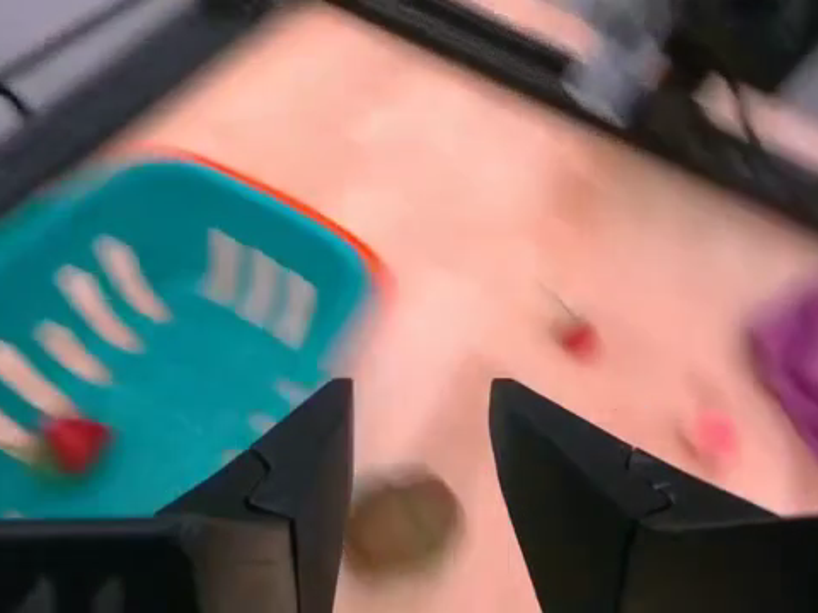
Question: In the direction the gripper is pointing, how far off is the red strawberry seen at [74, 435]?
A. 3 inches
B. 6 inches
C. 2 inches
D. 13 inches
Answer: B

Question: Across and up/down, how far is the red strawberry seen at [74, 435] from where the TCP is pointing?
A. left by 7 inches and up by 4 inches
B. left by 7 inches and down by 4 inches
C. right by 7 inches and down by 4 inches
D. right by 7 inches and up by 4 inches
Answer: B

